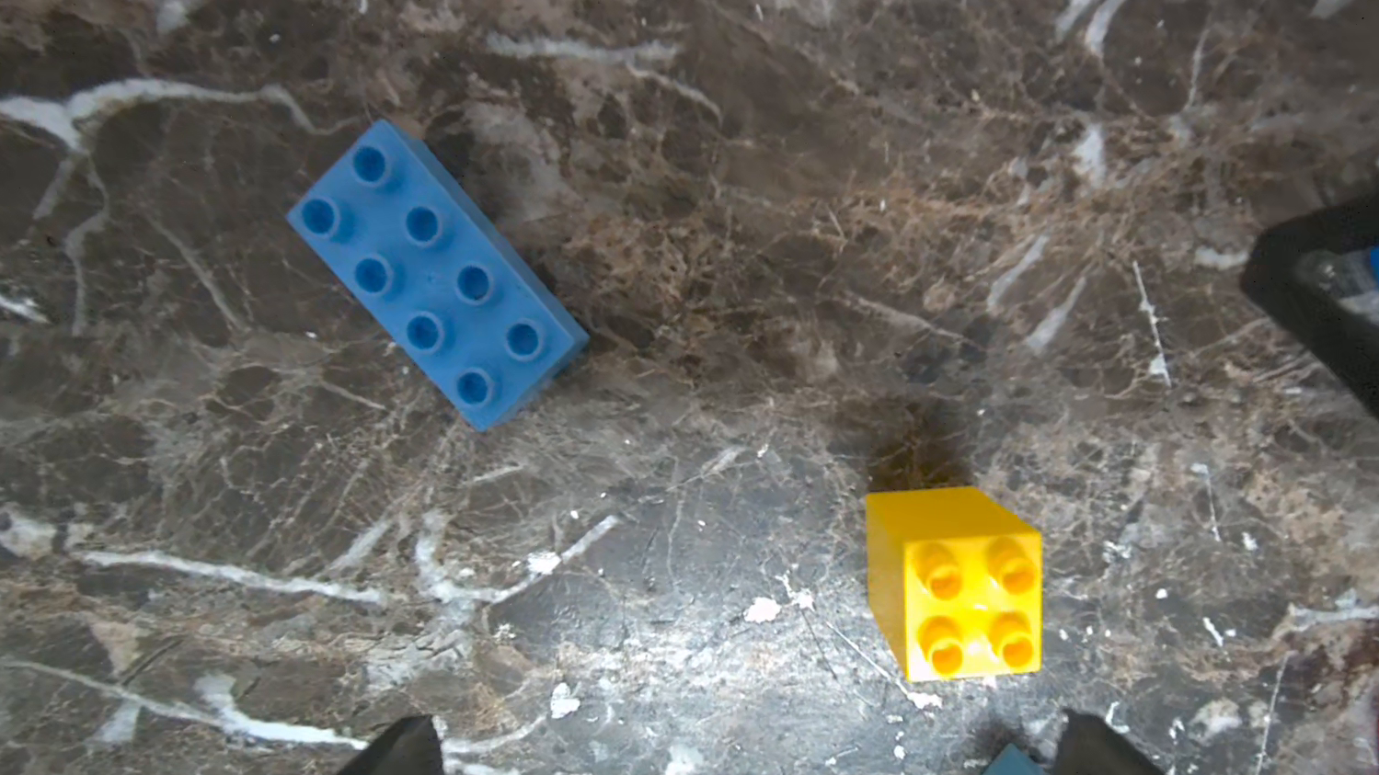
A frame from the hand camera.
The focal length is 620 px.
1. A horizontal line sweeps down the photo from the top edge. Which of the small blue brick at pixel (387,214) or the yellow brick at pixel (951,552) does it touch first?
the small blue brick
2. An instruction says 'move ___ from the small blue brick at pixel (387,214) to reach the yellow brick at pixel (951,552)' in the camera's view. Which word would make it wrong, right or left?
left
3. Should the camera swing right or left to carry the yellow brick at pixel (951,552) away from the centre of the view?
left
